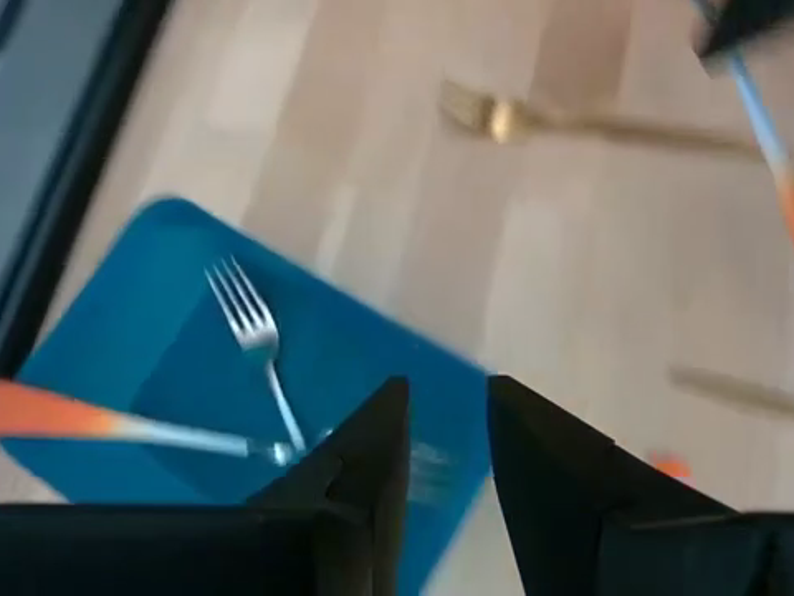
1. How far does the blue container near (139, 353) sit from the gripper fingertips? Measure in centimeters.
22cm
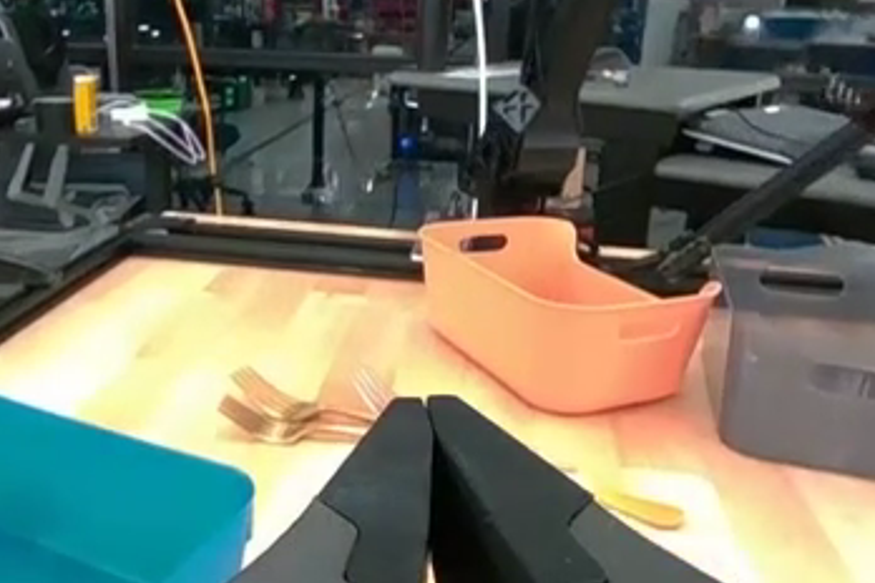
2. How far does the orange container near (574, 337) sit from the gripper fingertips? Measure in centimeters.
41cm
